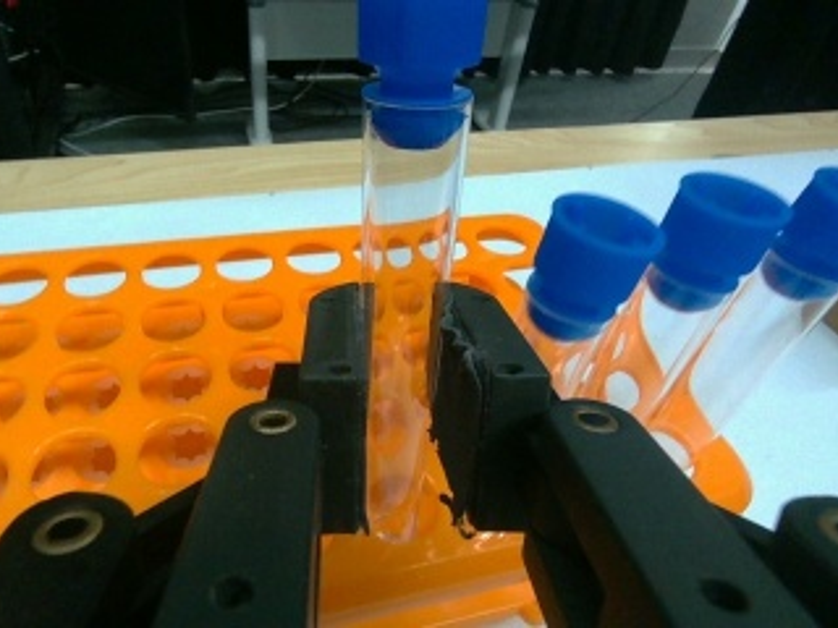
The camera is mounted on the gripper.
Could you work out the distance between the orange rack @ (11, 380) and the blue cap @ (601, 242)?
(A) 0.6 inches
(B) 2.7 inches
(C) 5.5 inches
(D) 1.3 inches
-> C
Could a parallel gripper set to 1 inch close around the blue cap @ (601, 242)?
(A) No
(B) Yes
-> B
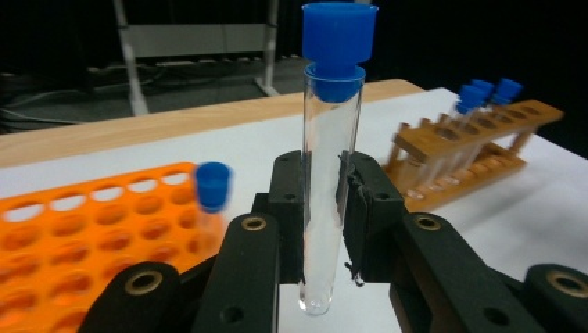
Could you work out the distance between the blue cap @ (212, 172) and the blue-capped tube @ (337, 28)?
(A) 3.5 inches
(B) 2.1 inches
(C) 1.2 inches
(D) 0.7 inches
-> A
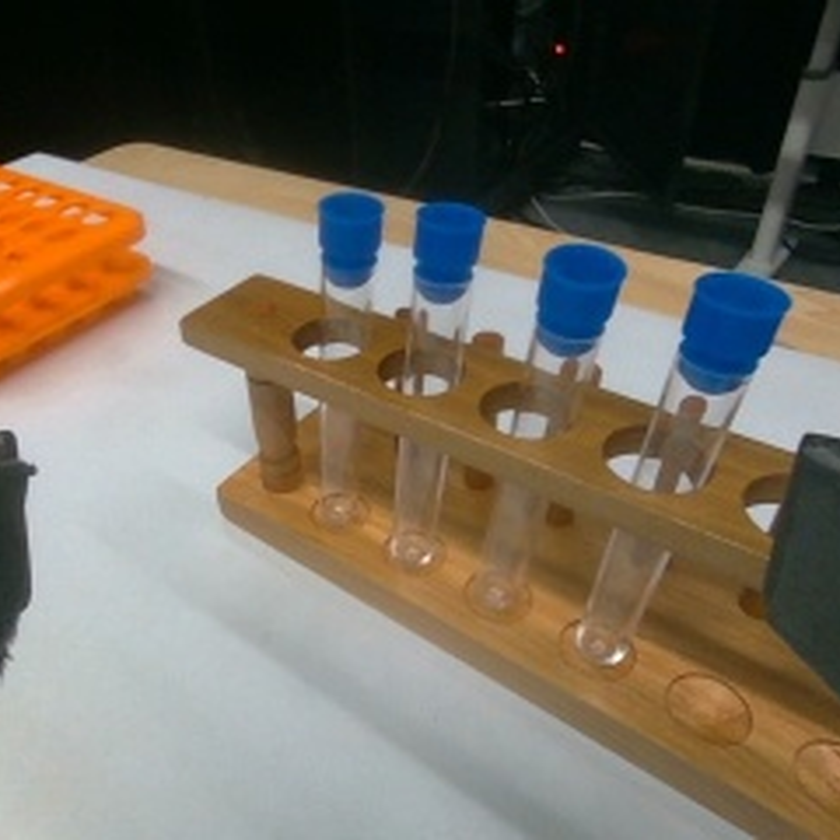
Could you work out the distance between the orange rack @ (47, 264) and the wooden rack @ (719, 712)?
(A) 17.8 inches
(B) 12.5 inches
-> B
